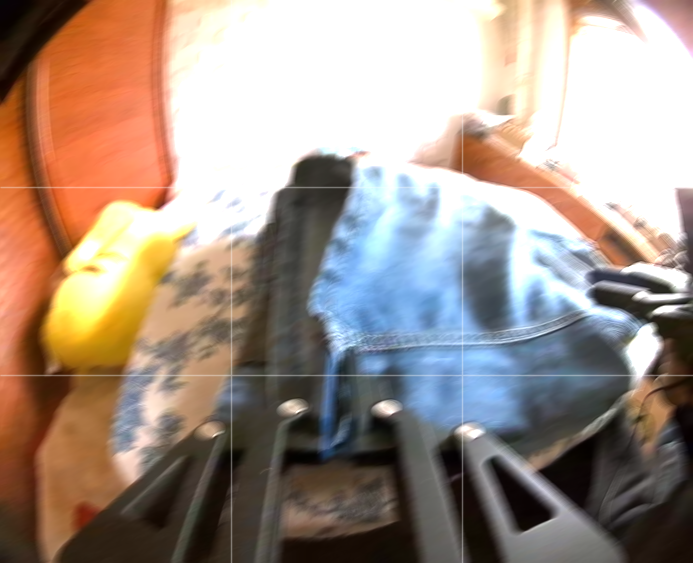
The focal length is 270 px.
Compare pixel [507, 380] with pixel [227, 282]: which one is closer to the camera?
Pixel [507, 380]
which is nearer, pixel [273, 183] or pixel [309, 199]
Pixel [309, 199]
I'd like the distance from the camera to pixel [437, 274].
About 17.9 cm
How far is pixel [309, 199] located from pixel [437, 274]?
About 10.7 cm
